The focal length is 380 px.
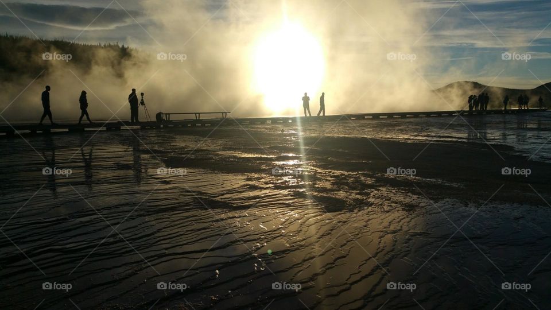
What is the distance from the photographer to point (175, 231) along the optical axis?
14.1 ft

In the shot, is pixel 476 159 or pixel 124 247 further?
pixel 476 159

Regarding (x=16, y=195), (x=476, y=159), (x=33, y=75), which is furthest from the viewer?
(x=33, y=75)

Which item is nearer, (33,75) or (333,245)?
(333,245)

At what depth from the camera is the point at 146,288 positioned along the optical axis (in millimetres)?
2967

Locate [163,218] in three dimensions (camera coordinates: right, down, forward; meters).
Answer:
(-1.39, 0.79, 4.80)

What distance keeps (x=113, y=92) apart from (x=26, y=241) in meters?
73.9

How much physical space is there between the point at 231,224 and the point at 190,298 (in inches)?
69.0

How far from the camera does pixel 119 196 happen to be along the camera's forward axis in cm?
604

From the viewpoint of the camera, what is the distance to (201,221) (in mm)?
4668

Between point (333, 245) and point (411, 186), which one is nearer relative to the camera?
point (333, 245)

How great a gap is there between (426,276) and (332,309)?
966 mm

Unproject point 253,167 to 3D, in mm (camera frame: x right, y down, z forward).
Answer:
(-496, 297, 8859)

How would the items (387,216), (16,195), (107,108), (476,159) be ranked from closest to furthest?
(387,216) < (16,195) < (476,159) < (107,108)

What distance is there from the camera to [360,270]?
3.29 metres

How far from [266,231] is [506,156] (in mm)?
8395

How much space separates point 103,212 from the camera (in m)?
5.06

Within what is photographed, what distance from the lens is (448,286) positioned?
2988 mm

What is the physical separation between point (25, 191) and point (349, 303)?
6.02 meters

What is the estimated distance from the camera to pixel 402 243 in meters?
3.91

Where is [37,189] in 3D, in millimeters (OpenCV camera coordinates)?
(-4105, 588, 6621)

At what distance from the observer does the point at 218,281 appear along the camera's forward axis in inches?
121

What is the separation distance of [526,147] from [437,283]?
11.2 metres
